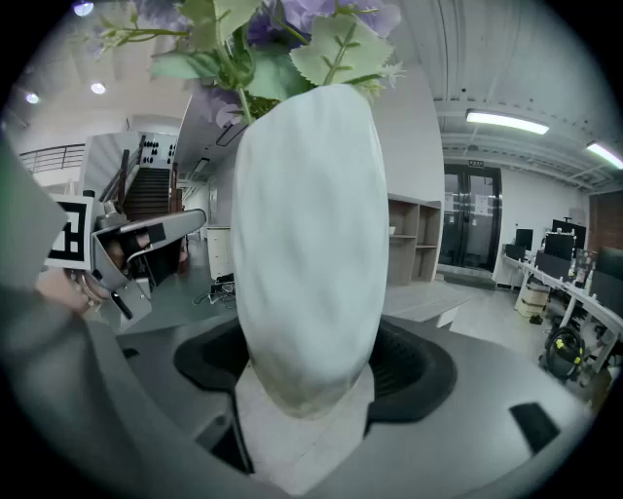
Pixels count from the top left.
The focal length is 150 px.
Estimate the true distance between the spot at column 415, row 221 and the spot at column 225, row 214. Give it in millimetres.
3876

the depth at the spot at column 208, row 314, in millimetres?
1096

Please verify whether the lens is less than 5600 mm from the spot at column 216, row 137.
yes

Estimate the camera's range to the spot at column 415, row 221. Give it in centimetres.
83.9

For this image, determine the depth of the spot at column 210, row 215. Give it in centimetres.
405.6

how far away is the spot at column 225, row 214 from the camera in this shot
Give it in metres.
3.370

